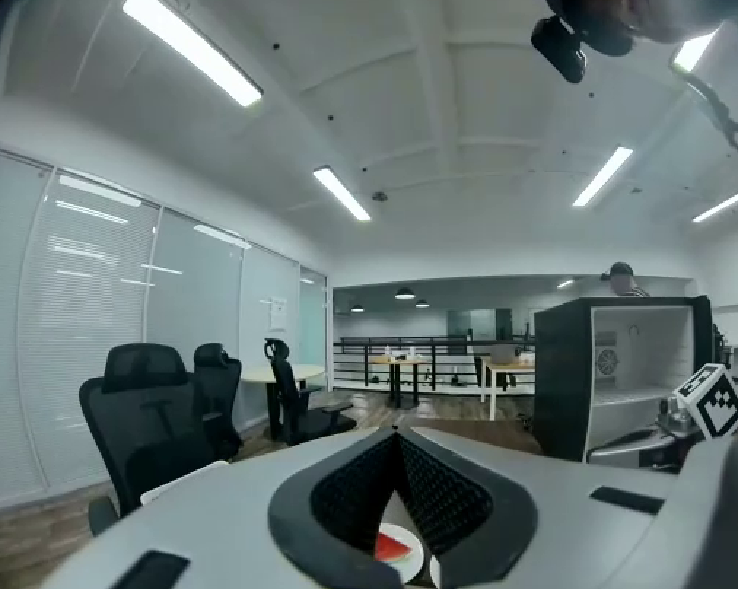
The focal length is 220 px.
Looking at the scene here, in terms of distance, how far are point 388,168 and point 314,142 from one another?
120.9 centimetres

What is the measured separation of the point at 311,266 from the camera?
398.0 cm

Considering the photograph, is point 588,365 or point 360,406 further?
point 360,406

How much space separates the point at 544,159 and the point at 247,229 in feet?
14.007

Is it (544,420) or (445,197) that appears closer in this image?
(544,420)

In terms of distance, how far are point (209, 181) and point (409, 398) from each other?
422.4 cm

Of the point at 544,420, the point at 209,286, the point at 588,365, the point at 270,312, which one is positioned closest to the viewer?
the point at 588,365

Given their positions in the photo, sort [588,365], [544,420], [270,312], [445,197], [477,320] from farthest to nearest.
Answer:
1. [477,320]
2. [445,197]
3. [270,312]
4. [544,420]
5. [588,365]

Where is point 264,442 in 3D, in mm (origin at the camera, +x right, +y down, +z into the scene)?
(-1188, 1588, 2001)

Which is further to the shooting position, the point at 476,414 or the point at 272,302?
the point at 272,302

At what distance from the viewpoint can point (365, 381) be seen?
418.7cm

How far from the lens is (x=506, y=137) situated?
230.0cm

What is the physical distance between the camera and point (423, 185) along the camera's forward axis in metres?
3.444

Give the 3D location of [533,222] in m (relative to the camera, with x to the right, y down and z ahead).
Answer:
(2.786, -1.327, 3.150)

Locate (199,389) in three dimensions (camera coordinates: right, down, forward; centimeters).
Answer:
(-79.5, 41.5, 83.0)

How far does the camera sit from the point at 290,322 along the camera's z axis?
3.377m

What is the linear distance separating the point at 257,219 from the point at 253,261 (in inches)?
24.07

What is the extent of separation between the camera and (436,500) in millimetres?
62

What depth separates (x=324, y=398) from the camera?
11.781 ft

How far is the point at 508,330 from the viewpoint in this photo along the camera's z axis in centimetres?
406.8

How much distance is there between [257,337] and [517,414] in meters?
3.667

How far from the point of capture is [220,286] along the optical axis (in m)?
2.323

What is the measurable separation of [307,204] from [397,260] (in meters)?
1.839
